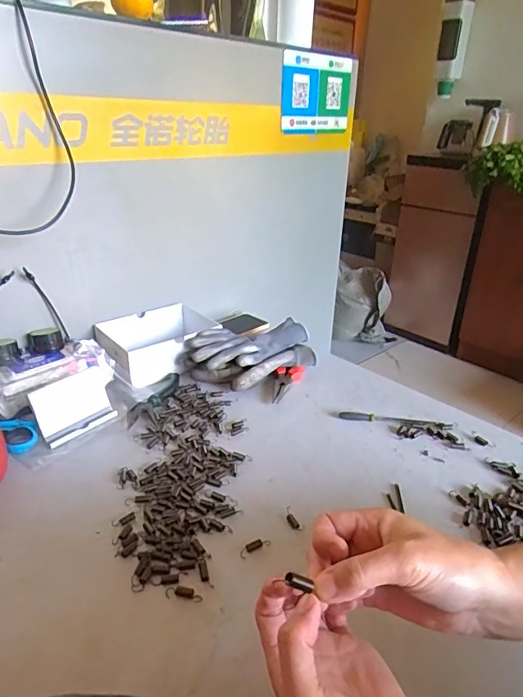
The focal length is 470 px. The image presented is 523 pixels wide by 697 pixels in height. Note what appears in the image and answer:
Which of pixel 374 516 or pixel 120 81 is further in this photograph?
pixel 120 81

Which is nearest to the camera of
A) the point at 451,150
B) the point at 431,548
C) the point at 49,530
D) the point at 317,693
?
the point at 317,693

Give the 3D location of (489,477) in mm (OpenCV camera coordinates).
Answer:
(287, 162, 589)

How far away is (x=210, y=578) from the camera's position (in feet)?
1.513

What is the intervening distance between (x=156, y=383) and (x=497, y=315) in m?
1.293

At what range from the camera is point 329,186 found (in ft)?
3.448

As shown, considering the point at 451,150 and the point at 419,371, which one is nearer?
the point at 451,150

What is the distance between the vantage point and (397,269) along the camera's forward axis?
1882 millimetres

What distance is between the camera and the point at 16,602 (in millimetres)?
433

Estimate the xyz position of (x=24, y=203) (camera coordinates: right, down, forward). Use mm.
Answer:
(-321, -196, 636)

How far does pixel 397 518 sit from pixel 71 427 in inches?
19.02

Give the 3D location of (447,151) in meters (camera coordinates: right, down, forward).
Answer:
(0.624, -0.660, 1.571)

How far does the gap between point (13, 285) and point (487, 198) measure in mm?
1309

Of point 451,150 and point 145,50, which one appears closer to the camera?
point 145,50

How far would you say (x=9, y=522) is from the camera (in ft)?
1.673

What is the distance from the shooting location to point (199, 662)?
39.1cm

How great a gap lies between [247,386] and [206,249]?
390 mm

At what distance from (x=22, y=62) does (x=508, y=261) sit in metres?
1.403

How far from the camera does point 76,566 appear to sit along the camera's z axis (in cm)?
46.7

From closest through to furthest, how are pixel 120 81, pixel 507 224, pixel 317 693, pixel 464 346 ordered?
pixel 317 693, pixel 120 81, pixel 507 224, pixel 464 346

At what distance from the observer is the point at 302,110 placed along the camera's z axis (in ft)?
3.008

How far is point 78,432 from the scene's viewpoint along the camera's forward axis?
64.7 centimetres

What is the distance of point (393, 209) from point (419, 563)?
1.743 meters
